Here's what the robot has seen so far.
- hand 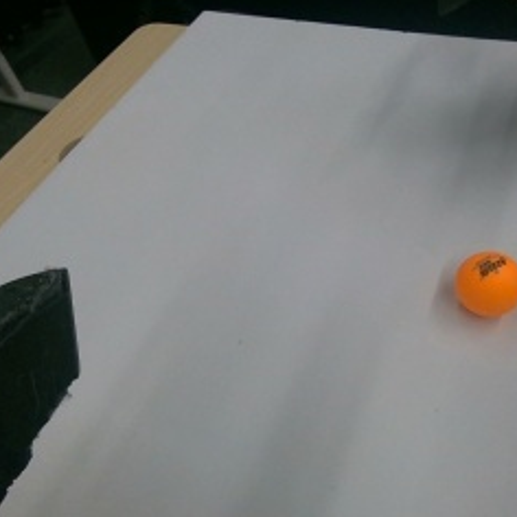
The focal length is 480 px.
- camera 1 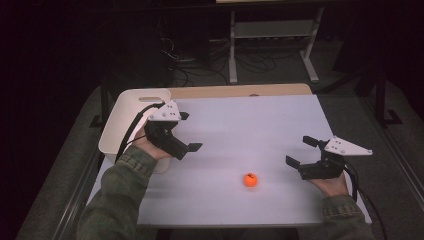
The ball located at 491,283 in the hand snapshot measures 4.0 cm across.
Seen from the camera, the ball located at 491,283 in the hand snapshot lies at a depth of 27.7 cm.
